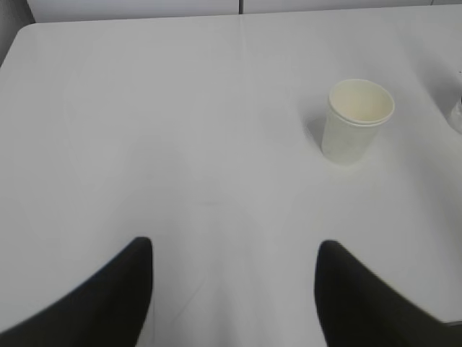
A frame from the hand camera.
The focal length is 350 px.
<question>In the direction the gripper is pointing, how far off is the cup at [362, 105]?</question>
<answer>31.8 cm</answer>
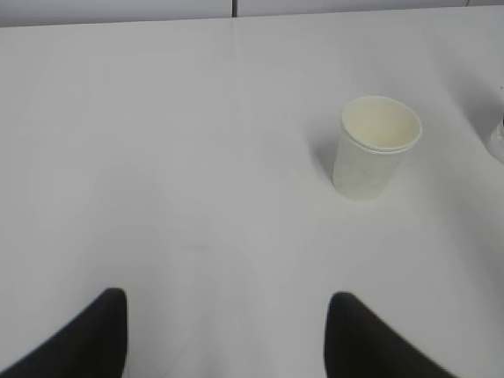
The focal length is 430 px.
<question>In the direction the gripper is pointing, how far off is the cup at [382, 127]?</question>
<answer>31.8 cm</answer>
